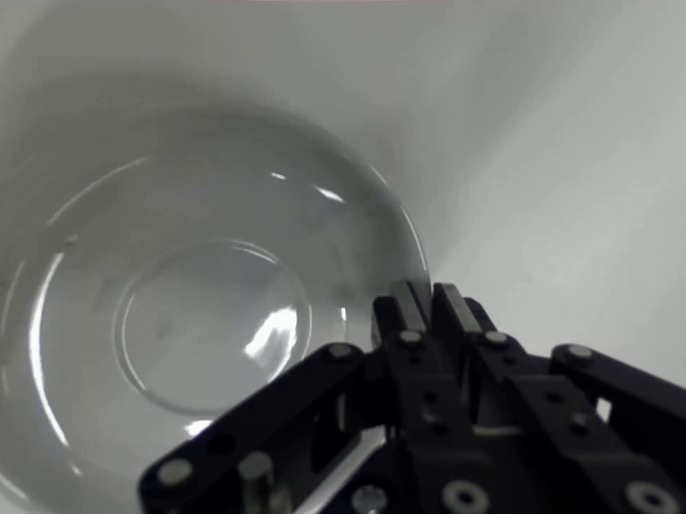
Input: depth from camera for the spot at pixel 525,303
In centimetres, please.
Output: The range from the camera to the spot at pixel 525,303 is 19.0 cm.
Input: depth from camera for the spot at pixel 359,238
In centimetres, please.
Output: The range from the camera to the spot at pixel 359,238 is 18.1 cm.
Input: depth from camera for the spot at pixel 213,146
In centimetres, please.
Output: The range from the camera to the spot at pixel 213,146 is 16.9 cm.
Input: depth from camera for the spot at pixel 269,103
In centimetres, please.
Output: The range from the camera to the spot at pixel 269,103 is 16.2 cm.
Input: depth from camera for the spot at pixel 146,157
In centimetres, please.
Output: The range from the camera to the spot at pixel 146,157 is 16.8 cm.
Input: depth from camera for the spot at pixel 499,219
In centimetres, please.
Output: The range from the camera to the spot at pixel 499,219 is 18.1 cm.
